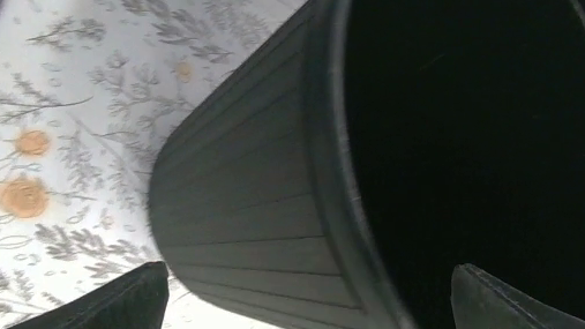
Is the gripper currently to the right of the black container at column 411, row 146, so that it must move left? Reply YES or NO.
NO
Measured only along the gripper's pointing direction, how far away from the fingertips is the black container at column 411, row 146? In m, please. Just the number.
0.18
